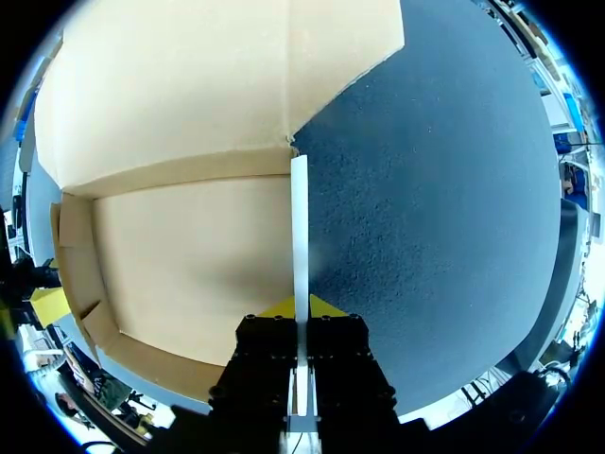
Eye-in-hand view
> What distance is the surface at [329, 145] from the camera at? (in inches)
4.0 inches
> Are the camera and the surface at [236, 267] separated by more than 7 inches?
no
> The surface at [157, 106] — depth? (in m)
0.091 metres
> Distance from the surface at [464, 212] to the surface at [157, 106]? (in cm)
22.8 centimetres
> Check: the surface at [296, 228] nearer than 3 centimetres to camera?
no
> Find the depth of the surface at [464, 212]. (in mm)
106 millimetres
